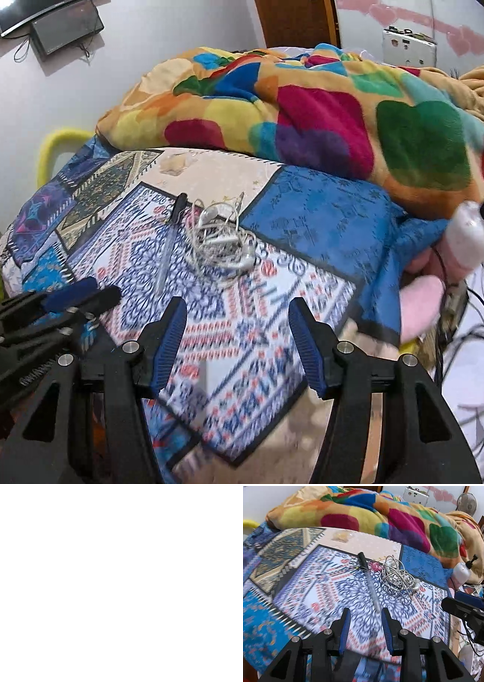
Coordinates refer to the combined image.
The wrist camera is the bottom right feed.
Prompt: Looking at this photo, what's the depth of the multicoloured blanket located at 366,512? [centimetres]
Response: The depth is 31.7 centimetres.

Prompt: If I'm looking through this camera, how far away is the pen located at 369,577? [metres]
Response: The depth is 0.198 metres.

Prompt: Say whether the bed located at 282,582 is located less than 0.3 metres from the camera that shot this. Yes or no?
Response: Yes.

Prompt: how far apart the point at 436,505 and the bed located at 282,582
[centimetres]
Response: 226.4 centimetres

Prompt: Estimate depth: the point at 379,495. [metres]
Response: It's 0.628 metres away.

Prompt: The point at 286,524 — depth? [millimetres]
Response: Its depth is about 322 millimetres.

